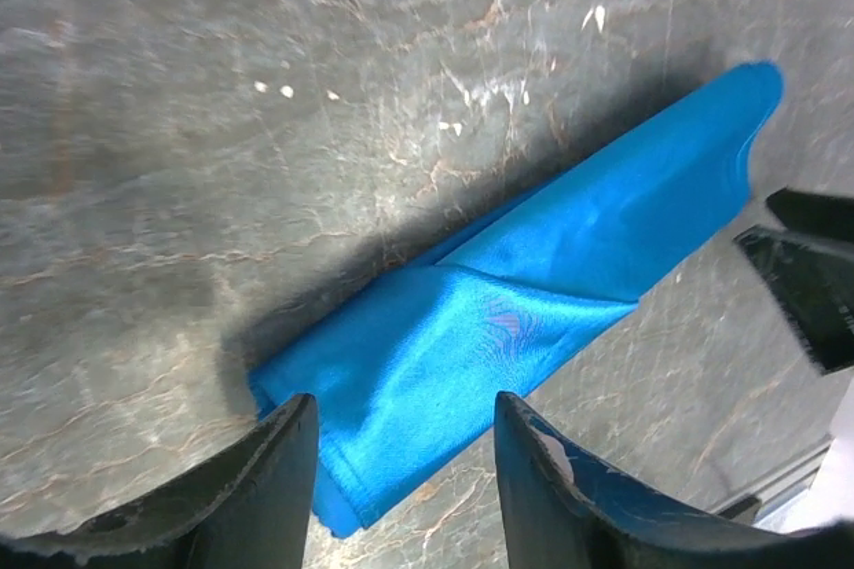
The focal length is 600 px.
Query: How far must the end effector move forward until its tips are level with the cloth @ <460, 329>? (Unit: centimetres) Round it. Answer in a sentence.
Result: Looking down the gripper's axis, the fingertips are behind the cloth @ <460, 329> by 4 centimetres.
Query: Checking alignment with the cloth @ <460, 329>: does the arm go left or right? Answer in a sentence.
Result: From the hand's current position, the cloth @ <460, 329> is to the right.
